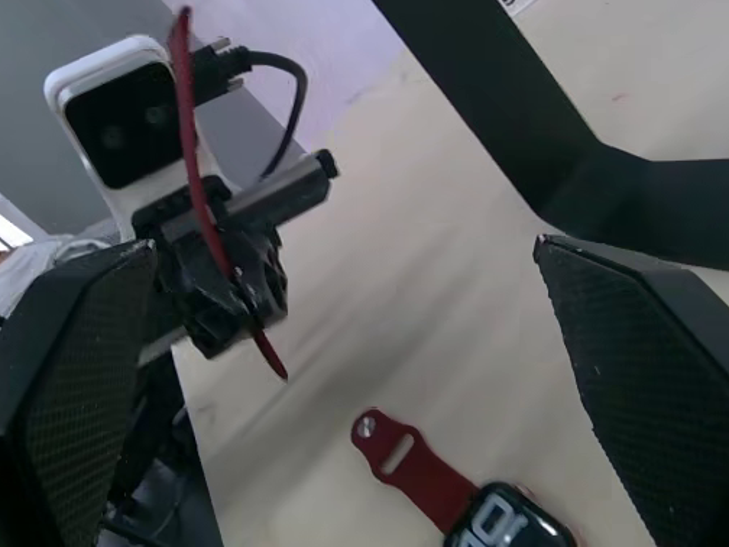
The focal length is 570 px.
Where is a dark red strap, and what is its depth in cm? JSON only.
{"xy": [430, 482], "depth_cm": 22.7}
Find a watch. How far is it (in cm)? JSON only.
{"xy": [498, 514], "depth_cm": 18.8}
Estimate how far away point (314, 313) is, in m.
0.417
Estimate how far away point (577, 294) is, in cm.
8.9
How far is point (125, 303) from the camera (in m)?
0.085
